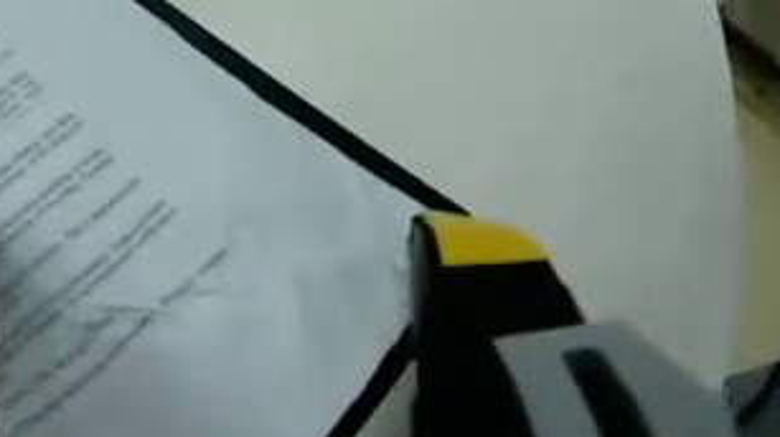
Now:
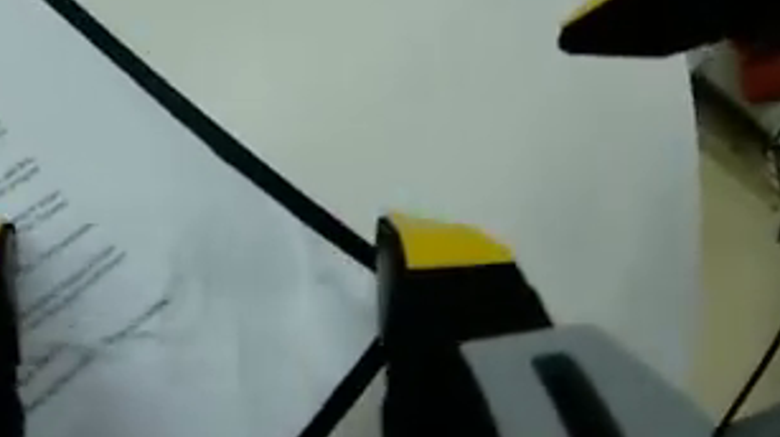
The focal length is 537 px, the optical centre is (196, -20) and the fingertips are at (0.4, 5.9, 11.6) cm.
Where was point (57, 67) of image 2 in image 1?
[91, 20]
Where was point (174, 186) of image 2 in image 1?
[221, 136]
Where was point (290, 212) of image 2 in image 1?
[345, 155]
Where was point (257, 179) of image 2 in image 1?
[308, 123]
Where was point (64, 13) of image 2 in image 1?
out of view
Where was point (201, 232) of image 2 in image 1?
[254, 180]
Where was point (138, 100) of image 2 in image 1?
[178, 50]
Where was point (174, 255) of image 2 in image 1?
[227, 206]
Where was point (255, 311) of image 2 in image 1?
[315, 257]
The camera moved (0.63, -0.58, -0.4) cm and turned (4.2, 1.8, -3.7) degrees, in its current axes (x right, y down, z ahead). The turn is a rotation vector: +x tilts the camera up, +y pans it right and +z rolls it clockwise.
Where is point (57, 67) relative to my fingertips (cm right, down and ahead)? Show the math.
Match in image 1: (91, 20)
Lens distortion: too large to triangulate
Depth ≈ 18.5 cm
Right of the camera ≈ -5.0 cm
Down from the camera ≈ 3.1 cm
Offset = (right, down, depth) − fingertips = (-5.0, 3.1, 18.5) − (0.4, 5.9, 11.6) = (-5.4, -2.8, 6.9) cm
Would the fingertips close on that exact spot? no
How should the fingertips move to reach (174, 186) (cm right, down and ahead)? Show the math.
Match in image 1: (221, 136)
Lens distortion: too large to triangulate
Depth ≈ 15.4 cm
Right of the camera ≈ -0.7 cm
Down from the camera ≈ 6.3 cm
Offset = (right, down, depth) − fingertips = (-0.7, 6.3, 15.4) − (0.4, 5.9, 11.6) = (-1.1, 0.4, 3.8) cm
Would the fingertips close on that exact spot? no
